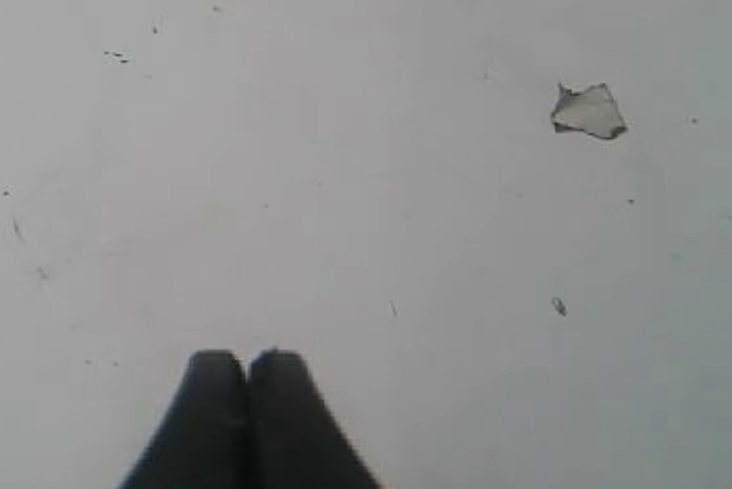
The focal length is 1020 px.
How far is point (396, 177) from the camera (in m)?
0.281
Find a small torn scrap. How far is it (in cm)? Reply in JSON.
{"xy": [589, 111], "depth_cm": 29.8}
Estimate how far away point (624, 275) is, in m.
0.260
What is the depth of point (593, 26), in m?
0.321
